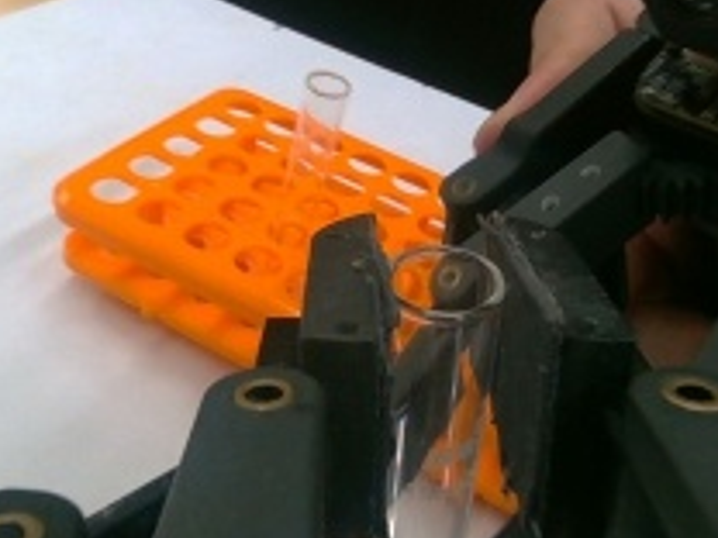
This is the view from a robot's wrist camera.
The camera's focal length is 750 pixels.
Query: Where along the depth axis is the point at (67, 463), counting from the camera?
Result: I'd estimate 0.248 m.
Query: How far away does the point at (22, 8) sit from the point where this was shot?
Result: 0.539 m, roughly.
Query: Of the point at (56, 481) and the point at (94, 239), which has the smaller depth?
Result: Going with the point at (56, 481).
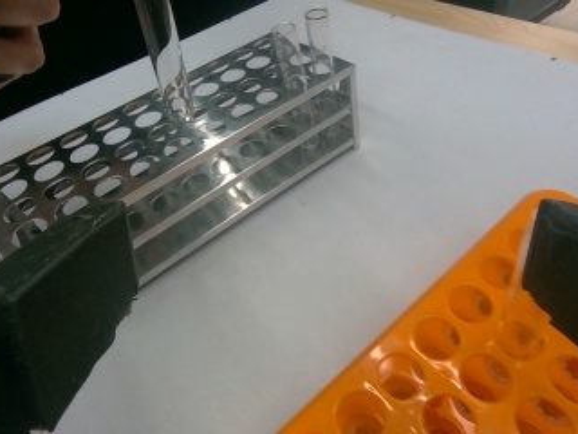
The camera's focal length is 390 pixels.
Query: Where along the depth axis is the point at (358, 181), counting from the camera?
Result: I'd estimate 0.297 m.
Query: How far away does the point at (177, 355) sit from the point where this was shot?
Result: 0.229 m, roughly.
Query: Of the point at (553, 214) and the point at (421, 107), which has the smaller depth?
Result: Going with the point at (553, 214).
